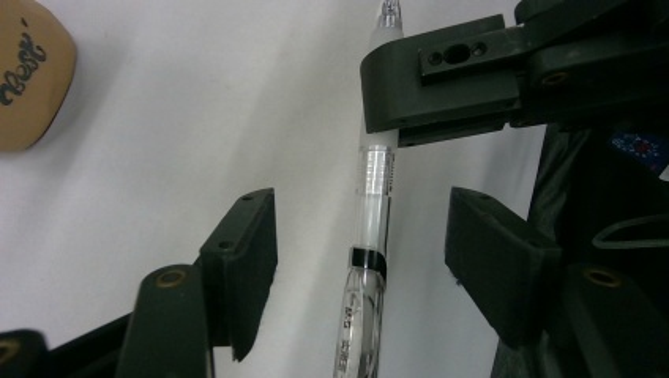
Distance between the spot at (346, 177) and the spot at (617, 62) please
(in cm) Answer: That's roughly 13.1 cm.
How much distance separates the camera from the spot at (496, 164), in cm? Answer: Somewhere near 19.9 cm.
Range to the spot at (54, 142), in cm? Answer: Approximately 18.5 cm.
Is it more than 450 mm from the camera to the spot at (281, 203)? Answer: No
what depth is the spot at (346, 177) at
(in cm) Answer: I'd estimate 19.2 cm.
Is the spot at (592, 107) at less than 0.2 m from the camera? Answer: Yes
